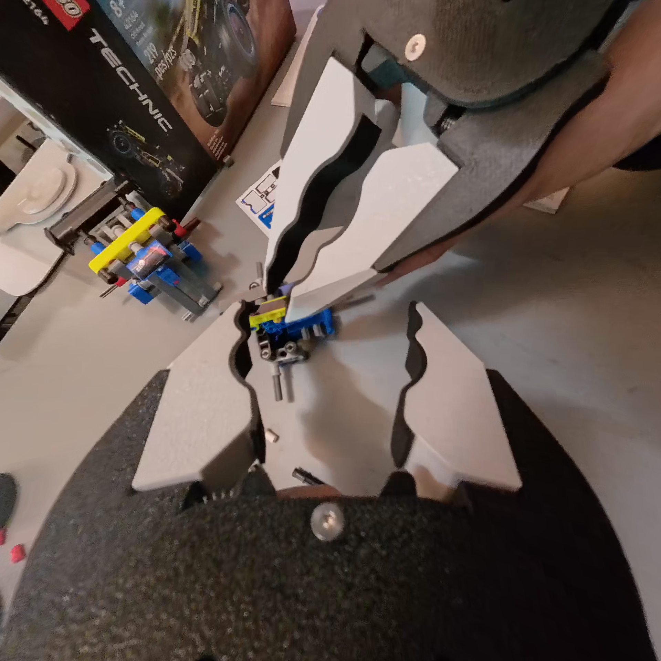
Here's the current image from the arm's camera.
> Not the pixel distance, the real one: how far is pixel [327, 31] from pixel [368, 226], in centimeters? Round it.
about 7 cm
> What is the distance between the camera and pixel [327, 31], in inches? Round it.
about 4 in
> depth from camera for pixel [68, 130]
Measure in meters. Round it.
about 0.17 m
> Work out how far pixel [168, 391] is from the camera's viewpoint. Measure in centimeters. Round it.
about 8 cm
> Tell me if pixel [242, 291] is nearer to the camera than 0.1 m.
no
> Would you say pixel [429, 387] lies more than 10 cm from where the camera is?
no
